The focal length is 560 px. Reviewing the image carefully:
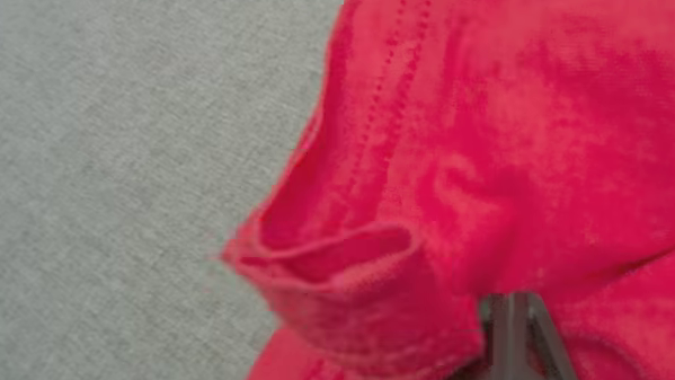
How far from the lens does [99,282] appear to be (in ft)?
0.57

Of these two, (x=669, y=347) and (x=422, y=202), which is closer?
(x=669, y=347)

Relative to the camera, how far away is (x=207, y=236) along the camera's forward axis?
16.5cm

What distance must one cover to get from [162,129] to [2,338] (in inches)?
2.97

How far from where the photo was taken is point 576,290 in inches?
3.66

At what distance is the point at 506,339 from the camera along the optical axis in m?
0.08

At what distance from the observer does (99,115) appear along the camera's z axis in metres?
0.21

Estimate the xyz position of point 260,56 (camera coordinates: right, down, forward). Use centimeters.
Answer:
(-2.3, -4.1, 19.6)

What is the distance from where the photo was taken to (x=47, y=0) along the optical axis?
275 millimetres

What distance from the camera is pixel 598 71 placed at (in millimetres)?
93

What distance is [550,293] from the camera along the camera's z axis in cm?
9.4

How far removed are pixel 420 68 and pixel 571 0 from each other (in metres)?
0.03

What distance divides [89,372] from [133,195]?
0.05 m

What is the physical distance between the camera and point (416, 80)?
0.11 m

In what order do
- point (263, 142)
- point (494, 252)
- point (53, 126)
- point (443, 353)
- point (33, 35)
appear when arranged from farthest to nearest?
point (33, 35)
point (53, 126)
point (263, 142)
point (494, 252)
point (443, 353)

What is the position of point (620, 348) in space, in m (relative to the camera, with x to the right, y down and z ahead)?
(0.046, 0.026, 0.082)

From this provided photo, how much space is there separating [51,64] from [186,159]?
92mm

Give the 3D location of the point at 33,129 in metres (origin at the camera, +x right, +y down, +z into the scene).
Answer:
(-0.102, -0.020, 0.227)

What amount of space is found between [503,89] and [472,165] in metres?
0.01

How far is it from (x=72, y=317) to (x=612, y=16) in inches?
6.19

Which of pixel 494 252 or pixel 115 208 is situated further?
pixel 115 208

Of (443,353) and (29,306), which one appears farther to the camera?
(29,306)

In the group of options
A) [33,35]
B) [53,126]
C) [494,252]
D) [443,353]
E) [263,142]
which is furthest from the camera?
[33,35]
